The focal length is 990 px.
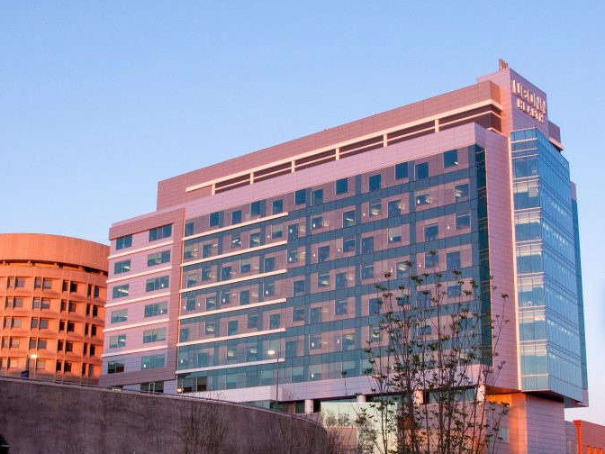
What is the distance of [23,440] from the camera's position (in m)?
77.1

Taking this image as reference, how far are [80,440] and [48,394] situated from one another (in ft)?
14.9

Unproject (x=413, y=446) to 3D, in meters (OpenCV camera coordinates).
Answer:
(2.34, 4.61, 21.04)

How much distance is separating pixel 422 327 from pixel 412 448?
3.59 metres

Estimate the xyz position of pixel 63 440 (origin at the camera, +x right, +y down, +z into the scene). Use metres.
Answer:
(-18.90, 16.89, 79.19)

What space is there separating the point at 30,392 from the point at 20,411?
1.63 meters

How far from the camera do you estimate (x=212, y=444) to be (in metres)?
71.0

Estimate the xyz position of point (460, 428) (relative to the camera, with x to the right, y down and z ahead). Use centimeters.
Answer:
(335, 426, 2116)

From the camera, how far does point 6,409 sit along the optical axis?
77.1 m

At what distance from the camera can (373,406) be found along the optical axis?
25731 millimetres

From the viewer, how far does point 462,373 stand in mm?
22191

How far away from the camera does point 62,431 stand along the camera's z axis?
79.4 m

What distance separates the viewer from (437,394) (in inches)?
959

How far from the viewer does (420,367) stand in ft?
74.3

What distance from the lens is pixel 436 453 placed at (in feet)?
71.9
